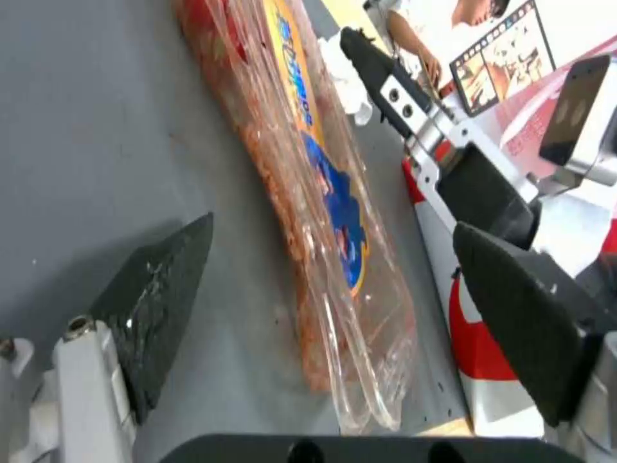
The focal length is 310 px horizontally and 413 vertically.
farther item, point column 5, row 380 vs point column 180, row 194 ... Point column 180, row 194.
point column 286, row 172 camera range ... 14 centimetres.
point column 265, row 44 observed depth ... 15 centimetres.
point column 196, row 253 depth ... 11 centimetres.
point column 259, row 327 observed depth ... 15 centimetres.
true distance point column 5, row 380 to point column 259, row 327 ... 9 centimetres.
